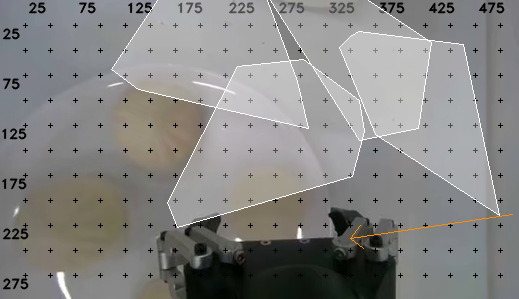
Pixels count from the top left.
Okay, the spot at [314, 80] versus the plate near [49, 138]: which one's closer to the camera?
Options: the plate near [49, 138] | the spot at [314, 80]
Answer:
the plate near [49, 138]
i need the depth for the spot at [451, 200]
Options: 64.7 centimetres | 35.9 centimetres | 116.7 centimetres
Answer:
35.9 centimetres
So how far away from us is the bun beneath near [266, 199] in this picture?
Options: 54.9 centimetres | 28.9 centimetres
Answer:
28.9 centimetres
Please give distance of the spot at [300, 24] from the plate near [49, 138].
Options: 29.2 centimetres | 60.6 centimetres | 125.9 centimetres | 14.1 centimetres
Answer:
29.2 centimetres
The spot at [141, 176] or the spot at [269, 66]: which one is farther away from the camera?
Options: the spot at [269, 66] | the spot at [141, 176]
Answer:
the spot at [269, 66]
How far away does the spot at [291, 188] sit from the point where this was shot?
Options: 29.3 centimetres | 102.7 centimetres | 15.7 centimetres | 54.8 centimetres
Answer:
29.3 centimetres
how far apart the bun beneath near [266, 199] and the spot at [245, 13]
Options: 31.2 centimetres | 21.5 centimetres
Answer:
21.5 centimetres
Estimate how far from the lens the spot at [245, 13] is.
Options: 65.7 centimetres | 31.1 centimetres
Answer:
31.1 centimetres
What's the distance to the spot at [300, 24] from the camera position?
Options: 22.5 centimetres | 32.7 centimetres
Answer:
32.7 centimetres
